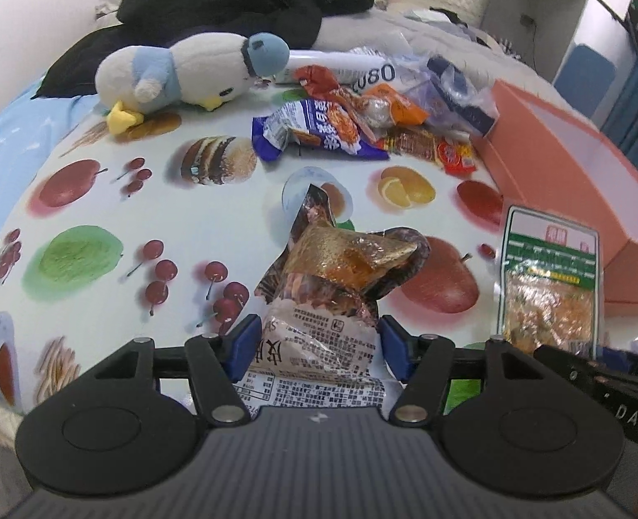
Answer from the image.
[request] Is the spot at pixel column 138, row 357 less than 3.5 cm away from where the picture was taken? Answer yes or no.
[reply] No.
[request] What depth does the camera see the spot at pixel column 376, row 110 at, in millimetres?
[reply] About 367 mm.
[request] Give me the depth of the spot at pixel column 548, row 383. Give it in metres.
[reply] About 0.060 m.
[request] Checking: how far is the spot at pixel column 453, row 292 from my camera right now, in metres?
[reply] About 0.247 m.
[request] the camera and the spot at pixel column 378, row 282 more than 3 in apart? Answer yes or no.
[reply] Yes.
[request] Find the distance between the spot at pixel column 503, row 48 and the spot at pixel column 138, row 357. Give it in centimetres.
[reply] About 237.0 cm.
